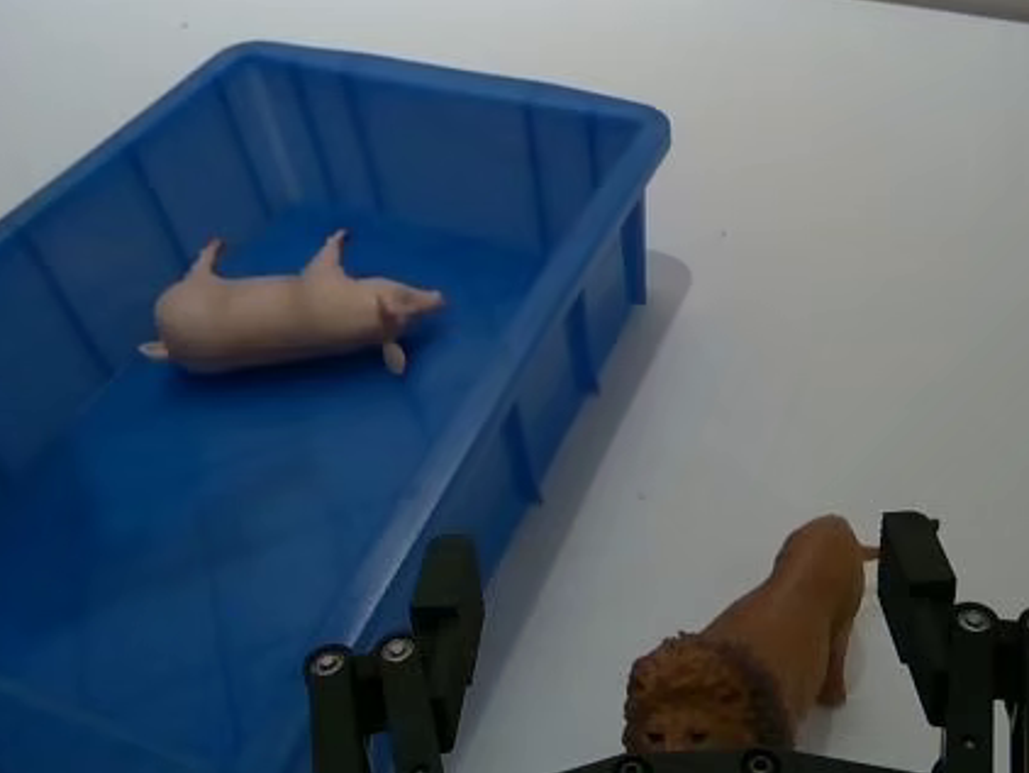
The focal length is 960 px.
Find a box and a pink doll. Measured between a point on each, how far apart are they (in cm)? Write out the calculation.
Box: pixel (464, 91), depth ≈ 33.8 cm
Pink doll: pixel (279, 313), depth ≈ 31.7 cm
Difference across the image ≈ 9.7 cm
Depth difference = 33.8 - 31.7 = 2.1 cm
Straight-line distance = sqrt(difference across the image^2 + depth difference^2) = sqrt(9.7^2 + 2.1^2) = 9.9 cm
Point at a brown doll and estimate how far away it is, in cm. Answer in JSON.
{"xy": [766, 647], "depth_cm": 20.4}
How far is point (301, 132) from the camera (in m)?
0.379
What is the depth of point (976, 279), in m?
0.367
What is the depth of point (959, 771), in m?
0.129
